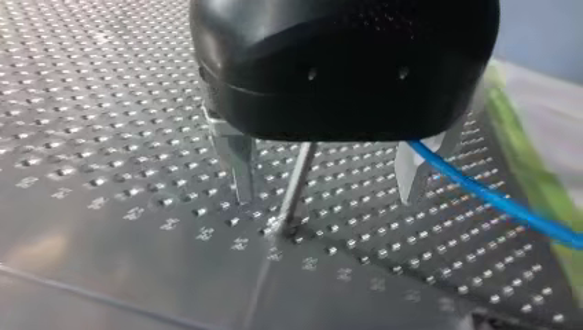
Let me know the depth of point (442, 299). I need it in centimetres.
23.4 centimetres
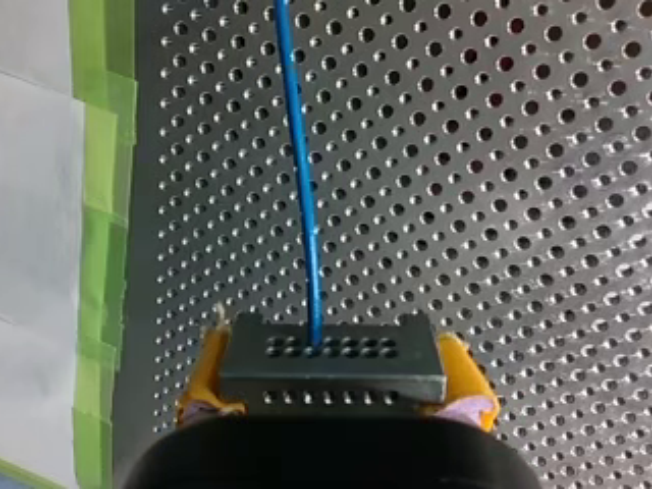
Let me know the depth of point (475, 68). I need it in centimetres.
35.0 centimetres
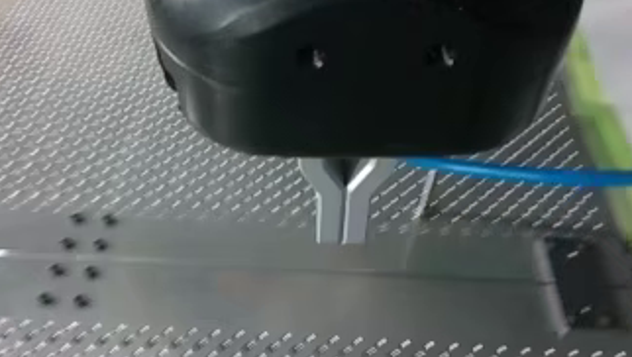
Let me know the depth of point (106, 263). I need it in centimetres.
53.5 centimetres
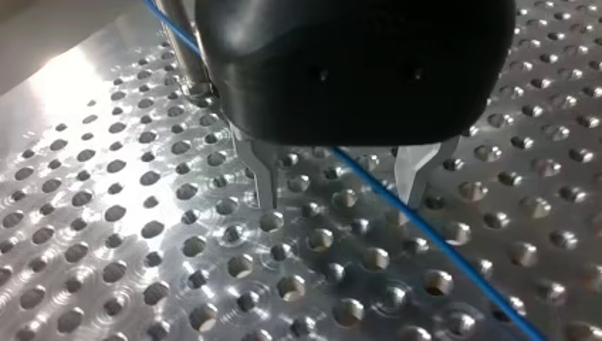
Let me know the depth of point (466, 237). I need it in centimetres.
14.1 centimetres
